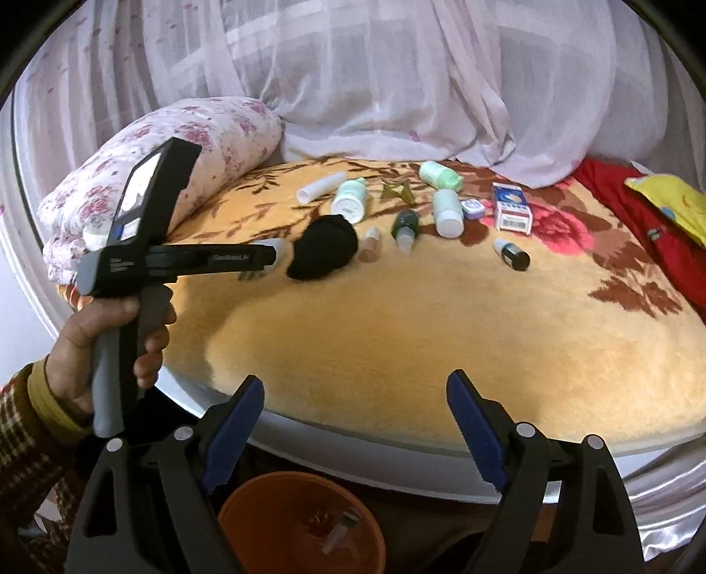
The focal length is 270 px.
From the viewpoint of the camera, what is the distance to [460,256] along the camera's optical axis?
29.3 cm

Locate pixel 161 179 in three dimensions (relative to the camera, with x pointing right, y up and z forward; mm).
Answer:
(-127, 83, 129)

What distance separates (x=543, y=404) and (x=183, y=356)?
0.295 meters

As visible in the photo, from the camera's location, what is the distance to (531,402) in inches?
5.20

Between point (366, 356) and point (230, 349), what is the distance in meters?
0.113

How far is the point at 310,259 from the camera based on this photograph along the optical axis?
230 mm

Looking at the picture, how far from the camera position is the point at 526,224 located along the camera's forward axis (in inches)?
11.99

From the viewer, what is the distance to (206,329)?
8.48 inches

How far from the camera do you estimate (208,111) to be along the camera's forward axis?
1.478 ft

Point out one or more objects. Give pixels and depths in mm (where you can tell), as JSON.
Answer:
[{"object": "yellow packet", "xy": [675, 198]}, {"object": "red cloth", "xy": [639, 212]}, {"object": "orange bin", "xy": [302, 523], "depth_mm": 428}]

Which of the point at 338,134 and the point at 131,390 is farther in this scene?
the point at 338,134

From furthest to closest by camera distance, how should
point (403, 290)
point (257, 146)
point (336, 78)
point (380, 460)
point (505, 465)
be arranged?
point (257, 146), point (336, 78), point (380, 460), point (403, 290), point (505, 465)

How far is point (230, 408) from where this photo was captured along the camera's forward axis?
0.278ft

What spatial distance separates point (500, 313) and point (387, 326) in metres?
0.088

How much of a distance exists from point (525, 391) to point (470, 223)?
0.280m

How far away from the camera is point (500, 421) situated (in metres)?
0.077

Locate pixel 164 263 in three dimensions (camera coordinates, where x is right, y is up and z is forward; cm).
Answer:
(-11.2, 2.6, 13.0)

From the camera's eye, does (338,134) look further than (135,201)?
Yes
